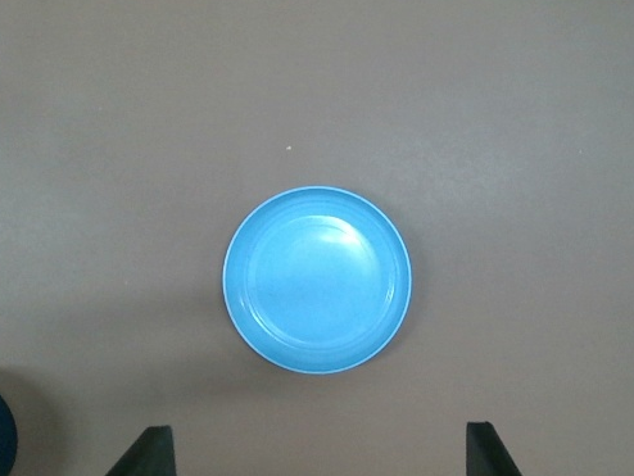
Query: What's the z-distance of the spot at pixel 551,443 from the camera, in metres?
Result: The spot at pixel 551,443 appears at a camera distance of 0.524 m.
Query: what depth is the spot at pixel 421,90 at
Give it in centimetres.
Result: The spot at pixel 421,90 appears at a camera distance of 52.7 cm.
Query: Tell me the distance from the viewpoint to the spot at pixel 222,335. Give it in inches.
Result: In this image, the depth of the spot at pixel 222,335 is roughly 21.7 in.
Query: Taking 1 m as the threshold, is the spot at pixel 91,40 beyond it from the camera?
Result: No
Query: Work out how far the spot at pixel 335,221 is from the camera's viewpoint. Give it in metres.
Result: Looking through the camera, the spot at pixel 335,221 is about 0.530 m away.
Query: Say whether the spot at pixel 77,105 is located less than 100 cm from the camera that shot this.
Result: Yes
